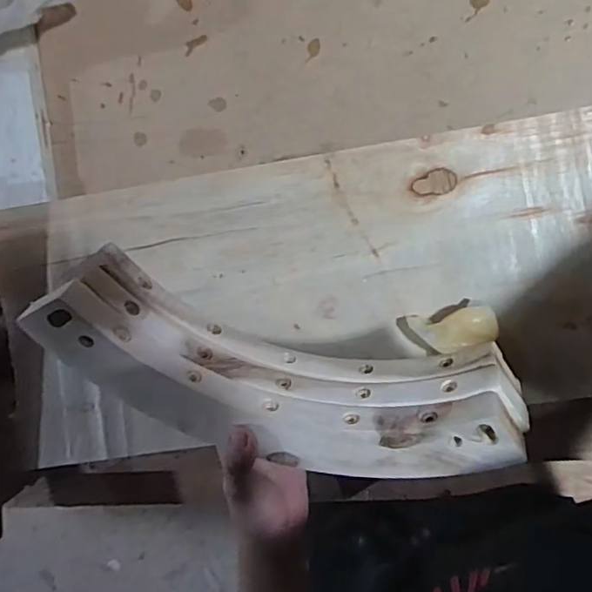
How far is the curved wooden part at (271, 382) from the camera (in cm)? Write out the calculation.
Edges: (22, 313), (525, 442)
Physical size ≈ 30.9 cm
Size in the image = sqrt((525 - 22)^2 + (442 - 313)^2) = 519 px
Focal length ≈ 560 px
Depth = focal length * physical size / size in the image = 560 * 30.9 / 519 = 33.3 cm
